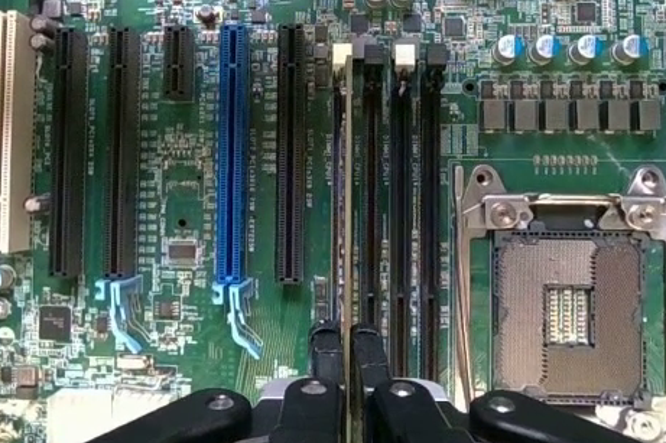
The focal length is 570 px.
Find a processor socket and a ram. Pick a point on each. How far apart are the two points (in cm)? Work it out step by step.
Processor socket: pixel (578, 308), depth ≈ 19.3 cm
Ram: pixel (340, 185), depth ≈ 20.1 cm
Offset across the image ≈ 9.1 cm
Depth offset = 20.1 − 19.3 = 0.8 cm
Total distance = √(offset across the image² + depth offset²) = √(9.1² + 0.8²) = 9.1 cm
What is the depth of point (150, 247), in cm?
20.6
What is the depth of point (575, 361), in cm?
19.2
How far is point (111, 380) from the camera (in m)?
0.20
